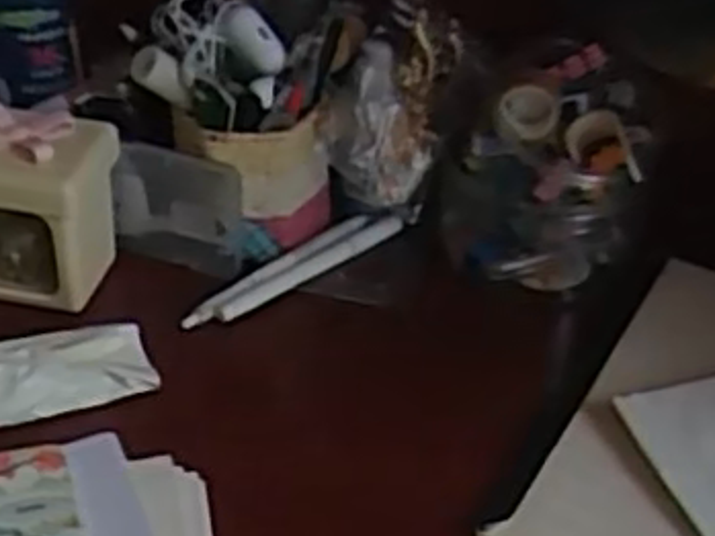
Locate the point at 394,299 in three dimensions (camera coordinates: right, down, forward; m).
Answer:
(0.021, 0.018, 0.692)

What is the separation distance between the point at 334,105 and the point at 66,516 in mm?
290

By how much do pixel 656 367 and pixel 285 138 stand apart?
9.21 inches

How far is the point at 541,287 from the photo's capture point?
0.697 metres

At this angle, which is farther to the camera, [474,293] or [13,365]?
[474,293]

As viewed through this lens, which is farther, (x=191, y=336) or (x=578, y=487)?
(x=191, y=336)

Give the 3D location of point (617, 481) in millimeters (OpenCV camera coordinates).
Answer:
(123, 101, 583)

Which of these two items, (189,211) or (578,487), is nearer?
(578,487)

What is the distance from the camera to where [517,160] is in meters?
0.685

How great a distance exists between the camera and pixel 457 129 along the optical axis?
719 millimetres

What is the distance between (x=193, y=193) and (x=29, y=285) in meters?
0.105

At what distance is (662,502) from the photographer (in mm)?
574

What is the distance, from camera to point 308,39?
64.7cm

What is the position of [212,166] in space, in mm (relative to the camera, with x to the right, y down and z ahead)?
(-81, -56, 677)

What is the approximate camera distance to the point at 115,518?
536mm

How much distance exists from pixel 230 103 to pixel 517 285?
0.192 m

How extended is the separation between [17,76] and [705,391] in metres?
0.421

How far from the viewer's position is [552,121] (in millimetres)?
683

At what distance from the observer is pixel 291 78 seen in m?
0.659

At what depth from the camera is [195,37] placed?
65.4 cm

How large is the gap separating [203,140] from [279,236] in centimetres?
7.7
